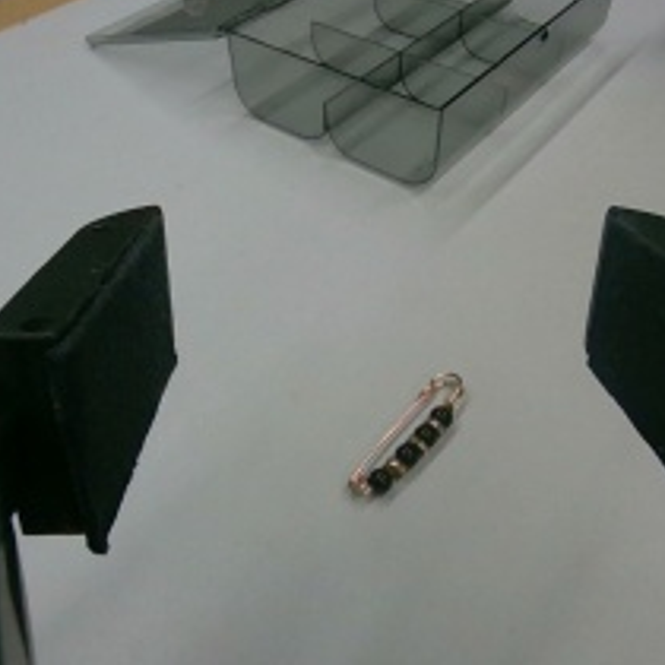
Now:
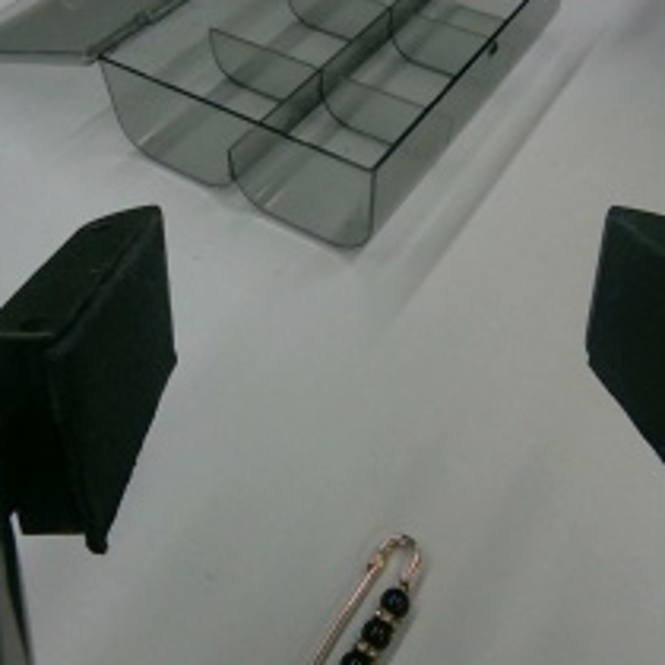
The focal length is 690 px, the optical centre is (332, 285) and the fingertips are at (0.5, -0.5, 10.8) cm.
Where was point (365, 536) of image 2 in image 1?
[419, 376]
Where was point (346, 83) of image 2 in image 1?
[424, 64]
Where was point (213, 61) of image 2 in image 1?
[313, 51]
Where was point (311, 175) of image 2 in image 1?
[392, 128]
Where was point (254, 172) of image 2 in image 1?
[345, 125]
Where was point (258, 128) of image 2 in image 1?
[351, 82]
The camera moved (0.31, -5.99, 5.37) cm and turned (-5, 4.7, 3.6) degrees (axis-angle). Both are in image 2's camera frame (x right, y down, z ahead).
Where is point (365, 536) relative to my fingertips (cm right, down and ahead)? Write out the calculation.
Same point in image 1: (419, 376)
Lens distortion: small
With the camera's turn undone = (419, 376) rotated by (5, -4.7, -3.6) degrees = (365, 311)
Parallax in y = 311 − 536 = -225 px
Pixels from centre = 311 − 285 = 26 px
Depth = (focal length × move down − pixels from centre × move ahead) ÷ parallax = (690 × (-5.99) − 26 × 5.37) ÷ (-225) = (-4133.1 − 139.62) ÷ (-225) = -4272.72 ÷ (-225) = 19.0 cm
Right of the camera = (x − centre x) × depth ÷ focal length = (365 − 332) × 19.0 ÷ 690 = 0.9 cm
Down from the camera = (y − centre y) × depth ÷ focal length = (536 − 285) × 19.0 ÷ 690 = 6.9 cm
Offset = (right, down, depth) − fingertips = (0.9, 6.9, 19.0) − (0.5, -0.5, 10.8) = (0.4, 7.4, 8.2) cm
Between the fingers? no
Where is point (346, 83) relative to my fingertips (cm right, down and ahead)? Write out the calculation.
Same point in image 1: (424, 64)
Lens distortion: small
With the camera's turn undone = (424, 64) rotated by (5, -4.7, -3.6) degrees = (353, -6)
Parallax in y = -6 − 83 = -89 px
Pixels from centre = -6 − 285 = -291 px
Depth = (focal length × move down − pixels from centre × move ahead) ÷ parallax = (690 × (-5.99) − (-291) × 5.37) ÷ (-89) = (-4133.1 − (-1562.67)) ÷ (-89) = -2570.43 ÷ (-89) = 28.9 cm
Right of the camera = (x − centre x) × depth ÷ focal length = (346 − 332) × 28.9 ÷ 690 = 0.6 cm
Down from the camera = (y − centre y) × depth ÷ focal length = (83 − 285) × 28.9 ÷ 690 = -8.5 cm
Offset = (right, down, depth) − fingertips = (0.6, -8.5, 28.9) − (0.5, -0.5, 10.8) = (0.1, -8.0, 18.1) cm
Between the fingers? no
